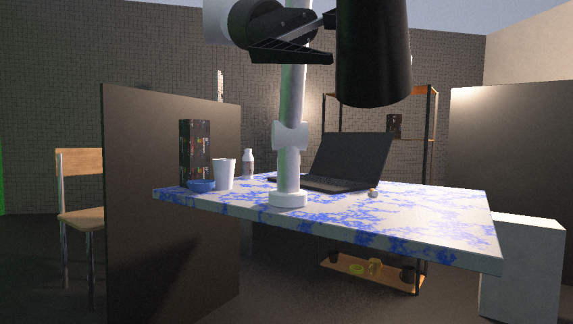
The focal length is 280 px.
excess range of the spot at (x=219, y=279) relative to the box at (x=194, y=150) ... 0.65 metres
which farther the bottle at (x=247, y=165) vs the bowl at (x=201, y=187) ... The bottle
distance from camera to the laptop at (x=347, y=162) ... 1.14 metres
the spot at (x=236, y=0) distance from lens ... 0.47 metres
